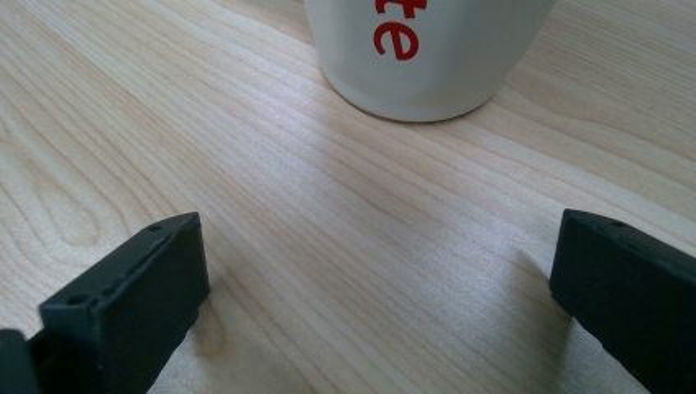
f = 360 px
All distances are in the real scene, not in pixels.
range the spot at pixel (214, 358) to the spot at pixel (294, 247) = 3.4 centimeters.
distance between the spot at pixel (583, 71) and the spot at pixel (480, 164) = 6.1 centimeters.
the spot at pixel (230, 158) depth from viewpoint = 11.3 centimeters.
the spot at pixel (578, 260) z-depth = 7.6 centimeters.
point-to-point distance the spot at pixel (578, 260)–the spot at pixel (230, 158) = 9.8 centimeters.
